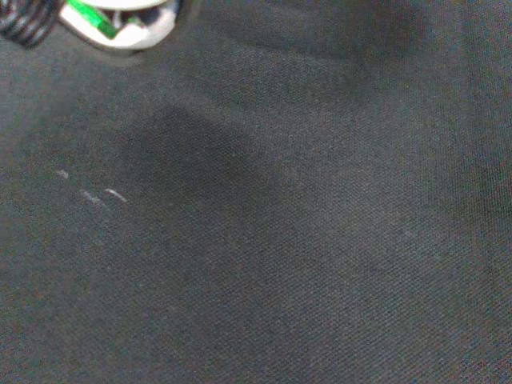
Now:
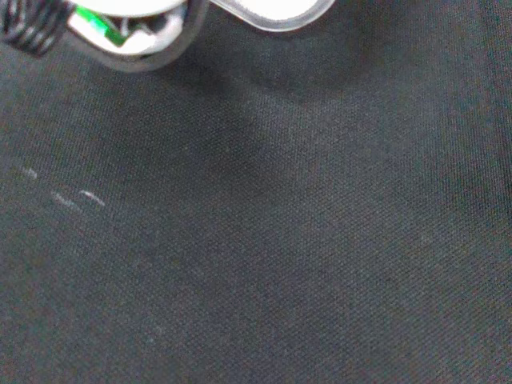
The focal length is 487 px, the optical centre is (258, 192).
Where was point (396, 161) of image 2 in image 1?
[384, 165]
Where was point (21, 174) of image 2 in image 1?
[54, 174]
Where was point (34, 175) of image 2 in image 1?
[66, 175]
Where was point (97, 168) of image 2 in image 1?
[119, 169]
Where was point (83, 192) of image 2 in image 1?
[108, 190]
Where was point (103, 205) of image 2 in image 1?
[125, 201]
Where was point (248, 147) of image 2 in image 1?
[252, 152]
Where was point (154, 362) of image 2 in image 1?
[167, 336]
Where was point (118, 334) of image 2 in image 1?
[137, 312]
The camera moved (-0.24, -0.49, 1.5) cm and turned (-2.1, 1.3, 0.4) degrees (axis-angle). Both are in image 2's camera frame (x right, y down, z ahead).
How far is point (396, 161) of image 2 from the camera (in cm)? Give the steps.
Same point in image 1: (384, 165)
Lens distortion: small
Corrected for the turn = (384, 165) rotated by (2.1, -1.3, -0.4) degrees = (372, 146)
Shift in x = 372 - 396 = -24 px
Pixels from centre = 372 - 258 = 114 px
Depth = (focal length * move right - pixels from centre * move ahead) / shift = (487 * (-0.24) - 114 * 1.5) / (-24) = (-116.88 - 171) / (-24) = -287.88 / (-24) = 12.0 cm
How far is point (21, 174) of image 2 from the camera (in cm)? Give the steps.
Same point in image 1: (54, 174)
Lens distortion: small
Corrected for the turn = (54, 174) rotated by (2.1, -1.3, -0.4) degrees = (40, 157)
Shift in x = 40 - 21 = 19 px
Pixels from centre = 40 - 258 = -218 px
Depth = (focal length * move right - pixels from centre * move ahead) / shift = (487 * (-0.24) - (-218) * 1.5) / 19 = (-116.88 - (-327)) / 19 = 210.12 / 19 = 11.1 cm
